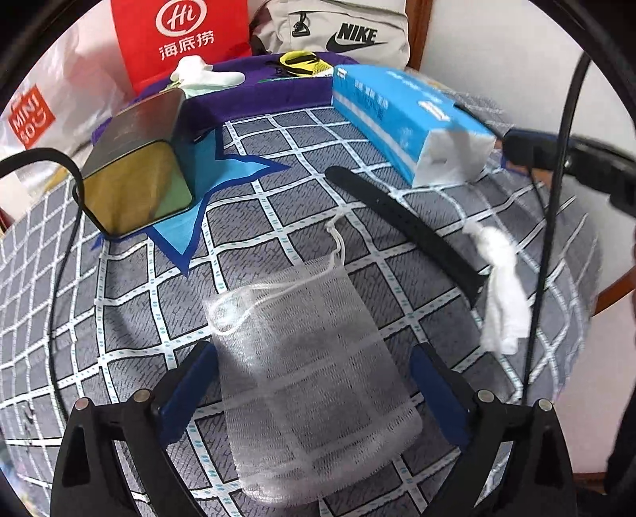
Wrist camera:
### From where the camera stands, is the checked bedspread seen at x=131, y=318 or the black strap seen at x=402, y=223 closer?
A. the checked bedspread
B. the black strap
A

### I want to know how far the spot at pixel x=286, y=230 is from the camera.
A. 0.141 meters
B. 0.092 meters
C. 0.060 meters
A

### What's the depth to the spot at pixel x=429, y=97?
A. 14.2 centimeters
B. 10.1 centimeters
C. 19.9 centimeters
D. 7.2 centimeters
A

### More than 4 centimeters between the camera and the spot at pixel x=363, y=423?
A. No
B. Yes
B

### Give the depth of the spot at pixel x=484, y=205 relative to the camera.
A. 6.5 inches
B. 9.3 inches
A

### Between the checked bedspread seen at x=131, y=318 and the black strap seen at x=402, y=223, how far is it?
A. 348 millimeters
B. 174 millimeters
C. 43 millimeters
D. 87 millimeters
B

